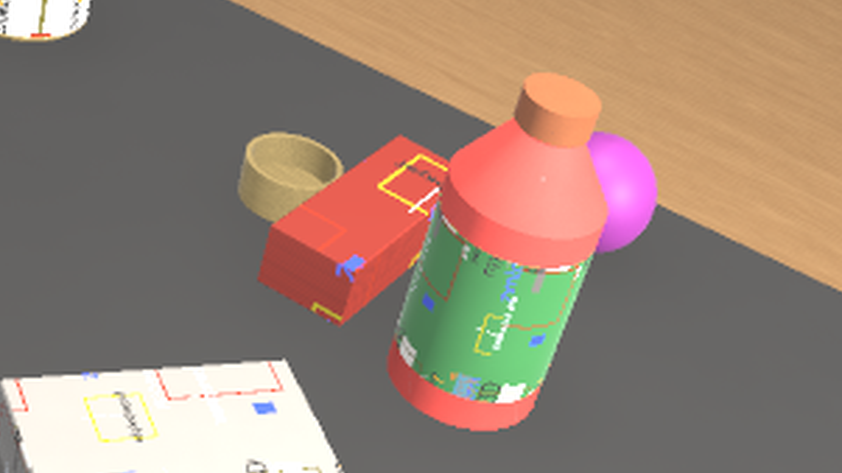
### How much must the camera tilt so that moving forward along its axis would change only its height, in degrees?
57°

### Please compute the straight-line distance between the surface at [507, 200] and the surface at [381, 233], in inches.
4 inches

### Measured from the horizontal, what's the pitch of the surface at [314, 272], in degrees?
90°

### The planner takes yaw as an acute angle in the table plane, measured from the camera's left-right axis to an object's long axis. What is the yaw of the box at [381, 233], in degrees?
61°

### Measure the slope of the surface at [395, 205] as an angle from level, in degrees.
0°

